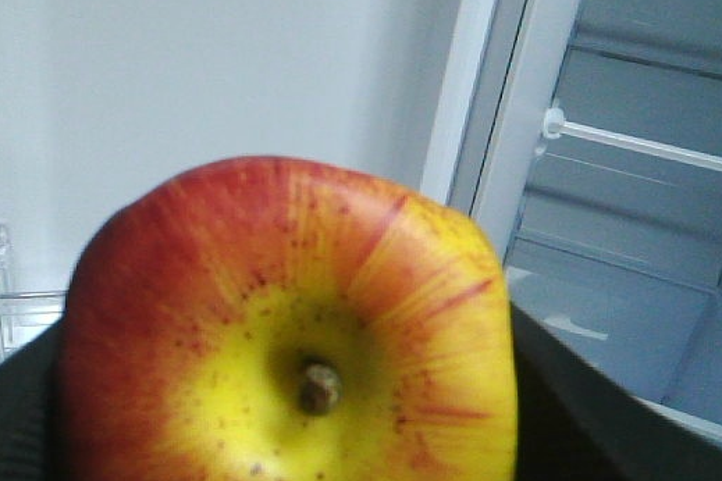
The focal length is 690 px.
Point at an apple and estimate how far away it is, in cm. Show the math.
Location: (291, 349)
Edges: (60, 343), (511, 343)
Size in pixels = 511 - 60 = 451 px
True size ≈ 5.8 cm
Depth = focal length · true size / size in pixels = 690 · 5.8 / 451 = 8.9 cm
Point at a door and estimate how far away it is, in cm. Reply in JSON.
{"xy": [194, 29], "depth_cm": 41.9}
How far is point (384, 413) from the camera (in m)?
0.09
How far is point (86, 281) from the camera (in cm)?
9.1
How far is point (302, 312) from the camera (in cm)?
8.8
